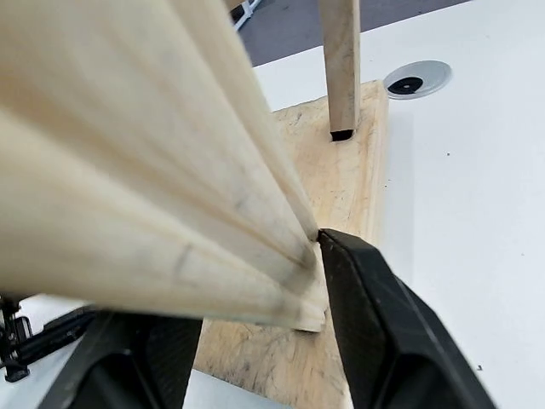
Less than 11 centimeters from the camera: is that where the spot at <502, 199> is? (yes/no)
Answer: No
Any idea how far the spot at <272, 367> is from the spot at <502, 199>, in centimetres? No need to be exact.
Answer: 16
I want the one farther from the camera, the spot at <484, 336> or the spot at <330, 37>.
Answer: spot at <330, 37>
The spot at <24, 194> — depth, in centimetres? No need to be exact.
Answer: 3
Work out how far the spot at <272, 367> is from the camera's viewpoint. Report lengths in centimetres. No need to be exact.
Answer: 12
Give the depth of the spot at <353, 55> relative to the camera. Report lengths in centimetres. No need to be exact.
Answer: 17
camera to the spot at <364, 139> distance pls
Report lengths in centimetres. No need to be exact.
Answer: 20
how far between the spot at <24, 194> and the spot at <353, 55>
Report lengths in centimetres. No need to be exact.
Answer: 19
